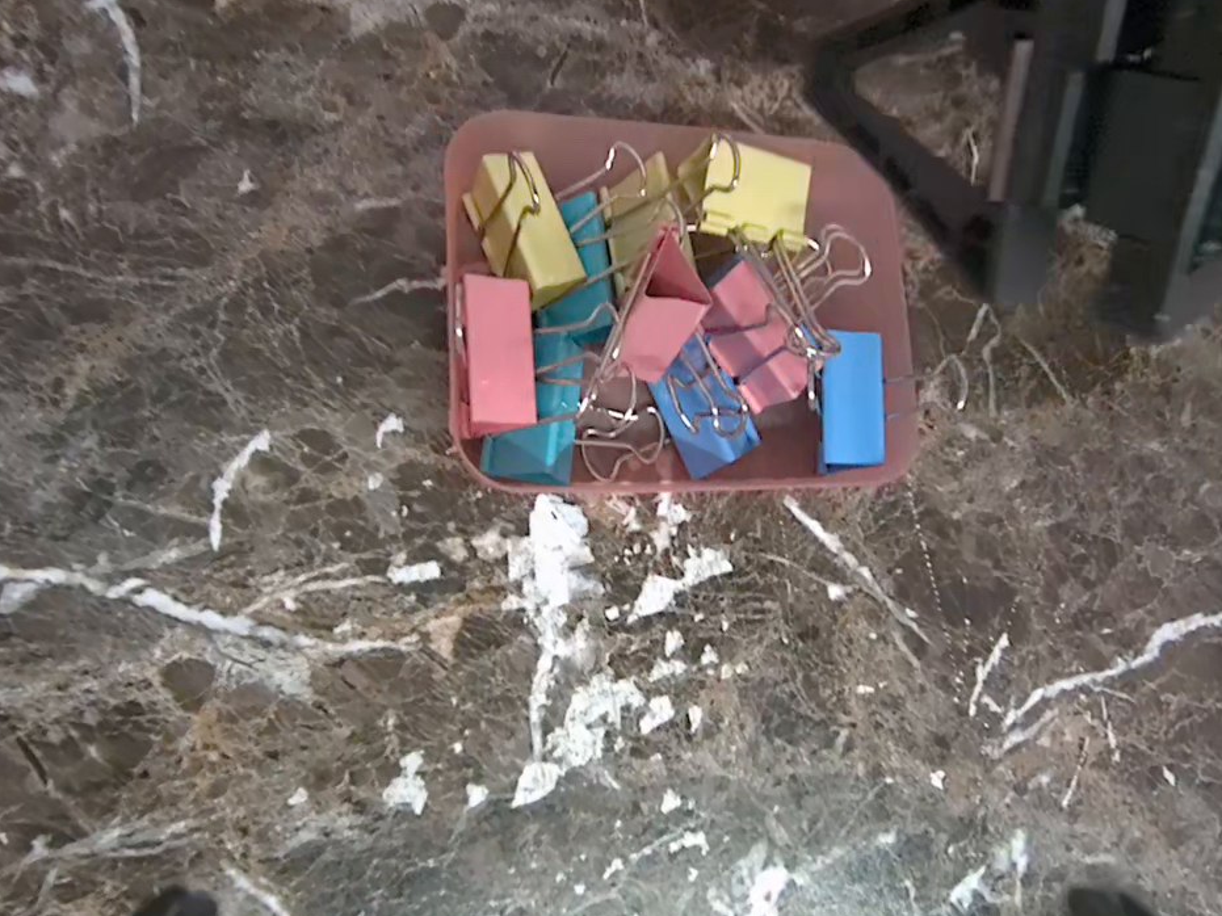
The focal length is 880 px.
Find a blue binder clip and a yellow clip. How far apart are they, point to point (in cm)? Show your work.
Blue binder clip: pixel (856, 370), depth ≈ 35.3 cm
Yellow clip: pixel (515, 213), depth ≈ 32.4 cm
Gap in the image plane ≈ 14.2 cm
Depth gap = 35.3 - 32.4 = 2.9 cm
Total distance = sqrt(gap in the image plane^2 + depth gap^2) = sqrt(14.2^2 + 2.9^2) = 14.5 cm
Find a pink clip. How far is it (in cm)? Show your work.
Location: (498, 349)
Edges: (492, 276), (500, 431)
Size in the image = sqrt((500 - 492)^2 + (431 - 276)^2) = 155 px
Physical size ≈ 5.2 cm
Distance from the camera = focal length * physical size / size in the image = 880 * 5.2 / 155 = 29.5 cm
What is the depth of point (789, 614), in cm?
36.2
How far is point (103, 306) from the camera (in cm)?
31.0
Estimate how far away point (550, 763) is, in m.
0.33
